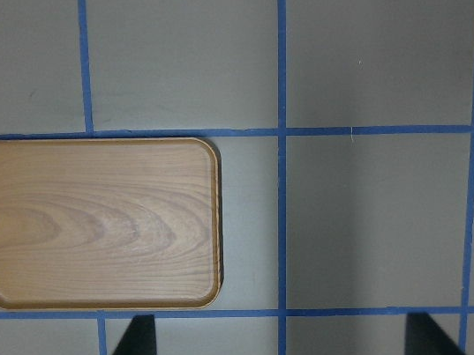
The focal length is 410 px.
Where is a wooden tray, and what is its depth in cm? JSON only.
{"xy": [98, 223], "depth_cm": 52.8}
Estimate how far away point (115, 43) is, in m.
0.50
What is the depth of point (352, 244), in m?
0.53
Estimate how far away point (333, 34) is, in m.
0.50
